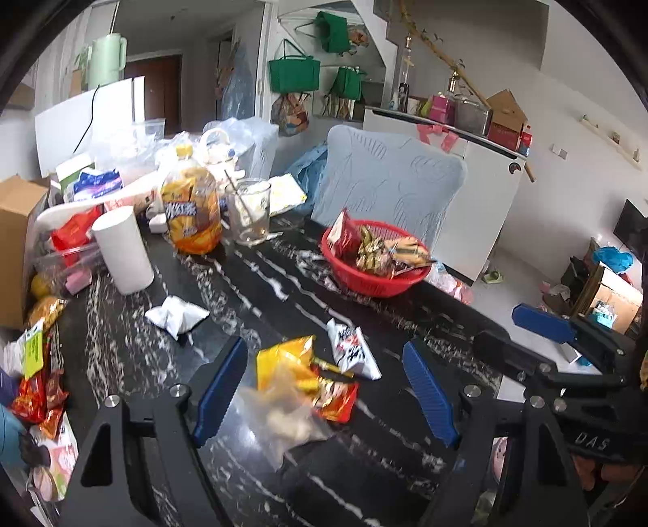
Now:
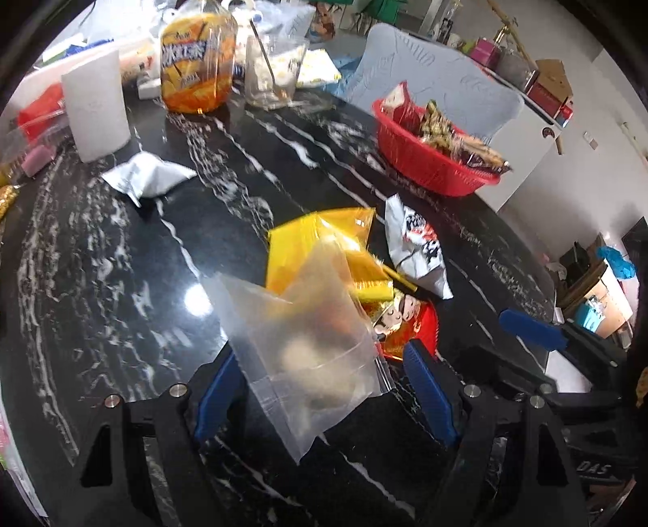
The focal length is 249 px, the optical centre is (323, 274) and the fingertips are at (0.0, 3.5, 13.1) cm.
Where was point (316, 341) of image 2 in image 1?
[283, 411]
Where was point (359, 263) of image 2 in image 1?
[299, 371]
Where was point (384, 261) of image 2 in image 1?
[329, 361]
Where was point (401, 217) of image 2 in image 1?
[334, 334]
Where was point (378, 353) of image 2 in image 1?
[319, 415]
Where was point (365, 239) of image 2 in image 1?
[305, 357]
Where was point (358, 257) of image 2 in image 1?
[298, 368]
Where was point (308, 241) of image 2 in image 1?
[273, 362]
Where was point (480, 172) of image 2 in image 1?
[406, 276]
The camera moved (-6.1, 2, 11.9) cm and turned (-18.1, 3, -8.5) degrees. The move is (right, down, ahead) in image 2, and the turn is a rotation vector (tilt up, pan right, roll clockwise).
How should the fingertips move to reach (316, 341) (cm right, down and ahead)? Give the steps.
Match in image 1: (283, 411)
Lens distortion: too large to triangulate
Depth by eye ≈ 11.3 cm
Right of the camera = (x - centre x) * depth / focal length = (316 - 323) * 11.3 / 249 = -0.3 cm
Down from the camera = (y - centre y) * depth / focal length = (341 - 274) * 11.3 / 249 = 3.0 cm
Offset = (right, down, depth) - fingertips = (-0.3, 3.0, 11.3) - (0.0, 3.5, 13.1) = (-0.3, -0.5, -1.8) cm
If I closed now, would that point be between the fingertips? yes
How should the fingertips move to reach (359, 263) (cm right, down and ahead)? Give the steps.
Match in image 1: (299, 371)
Lens distortion: small
Corrected for the turn = (299, 371) rotated by (18.1, -3, 8.5) degrees = (280, 283)
Shift in x = 280 - 359 = -79 px
Pixels from centre = 280 - 323 = -43 px
Depth = (focal length * move right - pixels from centre * move ahead) / shift = (249 * (-6.1) - (-43) * 11.9) / (-79) = (-1518.9 - (-511.7)) / (-79) = -1007.2 / (-79) = 12.7 cm
Right of the camera = (x - centre x) * depth / focal length = (359 - 323) * 12.7 / 249 = 1.8 cm
Down from the camera = (y - centre y) * depth / focal length = (263 - 274) * 12.7 / 249 = -0.6 cm
Offset = (right, down, depth) - fingertips = (1.8, -0.6, 12.7) - (0.0, 3.5, 13.1) = (1.8, -4.1, -0.4) cm
If I closed now, would that point be between the fingertips? no
